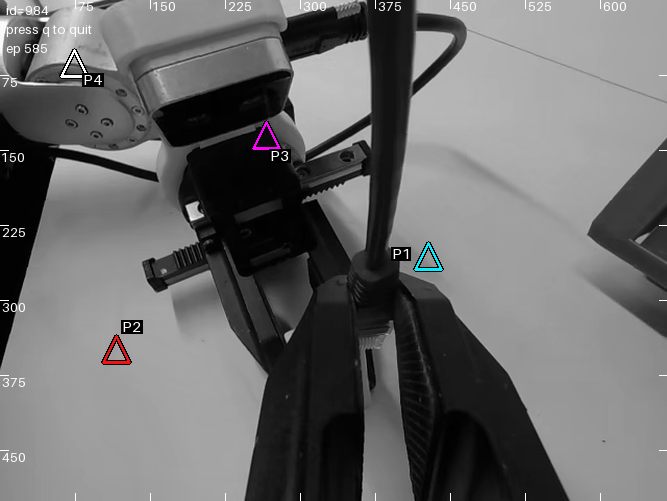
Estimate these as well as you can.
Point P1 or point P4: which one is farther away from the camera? Point P1
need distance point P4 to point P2 126 mm
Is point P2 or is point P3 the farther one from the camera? Point P2
